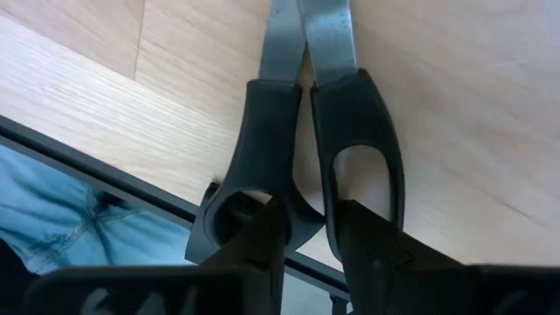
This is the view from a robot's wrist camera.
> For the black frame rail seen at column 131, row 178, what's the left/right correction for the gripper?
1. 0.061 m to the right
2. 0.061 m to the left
2.
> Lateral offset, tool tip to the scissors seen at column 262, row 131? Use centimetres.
1.6 cm to the left
